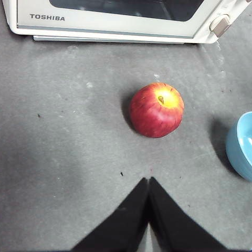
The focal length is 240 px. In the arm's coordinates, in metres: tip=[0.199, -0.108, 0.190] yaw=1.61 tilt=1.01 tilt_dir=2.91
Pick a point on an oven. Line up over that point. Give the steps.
Oven: at (119, 23)
Spot straight below the gripper: (87, 239)
Gap right in the image ≈ -0.006 m (measured parallel to the ground, though from here the point appears right of the landing spot)
Gap up in the image ≈ 0.280 m
Image right, in the arm's axes = (cos(yaw), sin(yaw)) = (cos(1.61), sin(1.61)) = (-0.039, 0.999)
Image up, in the arm's axes = (-sin(yaw), cos(yaw)) = (-0.999, -0.039)
Move = gap right × image right + gap up × image up = -0.006 × (-0.039, 0.999) + 0.280 × (-0.999, -0.039) = (-0.279, -0.017) m
New position = tip + move = (0.199, -0.108) + (-0.279, -0.017) = (-0.080, -0.125) m
Distance to move = √((-0.279)² + (-0.017)²) = 0.280 m
Lined up already (within 0.02 m)? 0.280 ≥ 0.02, so no
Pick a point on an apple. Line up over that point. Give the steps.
Apple: at (157, 110)
Spot straight below the gripper: (87, 239)
Gap right in the image ≈ 0.055 m
Gap up in the image ≈ 0.141 m
Image right, in the arm's axes = (cos(yaw), sin(yaw)) = (cos(1.61), sin(1.61)) = (-0.039, 0.999)
Image up, in the arm's axes = (-sin(yaw), cos(yaw)) = (-0.999, -0.039)
Move = gap right × image right + gap up × image up = 0.055 × (-0.039, 0.999) + 0.141 × (-0.999, -0.039) = (-0.143, 0.049) m
New position = tip + move = (0.199, -0.108) + (-0.143, 0.049) = (0.056, -0.059) m
Distance to move = √((-0.143)² + 0.049²) = 0.151 m
Lined up already (within 0.02 m)? 0.151 ≥ 0.02, so no
